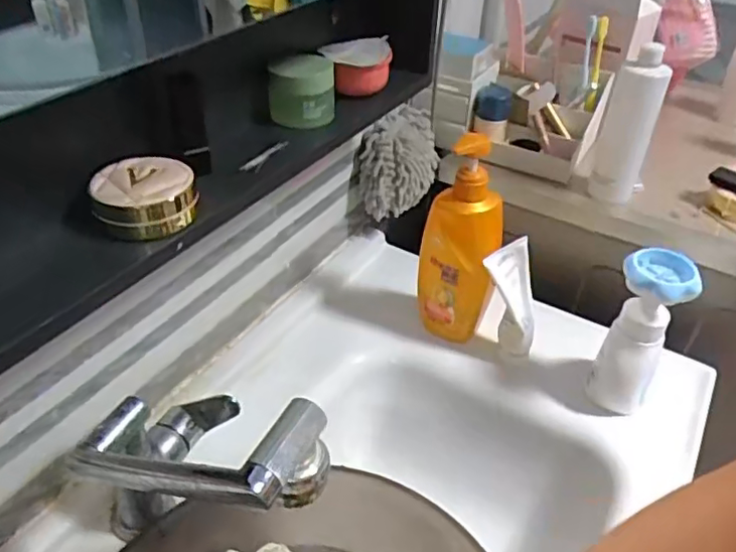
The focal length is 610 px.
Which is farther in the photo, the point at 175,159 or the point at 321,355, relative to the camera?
the point at 321,355

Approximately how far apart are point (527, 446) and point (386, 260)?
0.34m

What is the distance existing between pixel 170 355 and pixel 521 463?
42.3cm

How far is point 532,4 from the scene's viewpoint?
4.095 ft

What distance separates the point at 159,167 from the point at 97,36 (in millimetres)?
2483

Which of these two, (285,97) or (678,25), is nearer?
(285,97)

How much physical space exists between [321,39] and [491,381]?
44.3 centimetres

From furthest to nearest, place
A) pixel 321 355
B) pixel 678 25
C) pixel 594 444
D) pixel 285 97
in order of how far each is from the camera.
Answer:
pixel 678 25 → pixel 321 355 → pixel 594 444 → pixel 285 97

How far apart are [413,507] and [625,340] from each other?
29.7 centimetres

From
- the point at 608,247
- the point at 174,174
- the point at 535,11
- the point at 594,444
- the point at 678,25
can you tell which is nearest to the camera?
the point at 174,174

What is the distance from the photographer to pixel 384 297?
2.801ft

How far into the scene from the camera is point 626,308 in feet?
2.17

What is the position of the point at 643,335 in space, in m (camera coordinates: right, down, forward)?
(0.291, 0.063, 0.643)

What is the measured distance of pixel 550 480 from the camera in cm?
70.5

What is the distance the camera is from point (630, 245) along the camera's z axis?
0.81 m

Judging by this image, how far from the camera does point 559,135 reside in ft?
2.93

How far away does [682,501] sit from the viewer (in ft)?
1.11

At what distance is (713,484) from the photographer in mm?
333

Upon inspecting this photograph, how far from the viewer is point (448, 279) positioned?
725 millimetres

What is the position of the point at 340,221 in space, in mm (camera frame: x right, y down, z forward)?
(-39, -78, 867)

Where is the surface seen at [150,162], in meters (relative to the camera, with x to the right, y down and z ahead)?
(-0.163, -0.085, 0.457)

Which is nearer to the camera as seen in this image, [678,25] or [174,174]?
[174,174]

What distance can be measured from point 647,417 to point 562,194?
323 mm
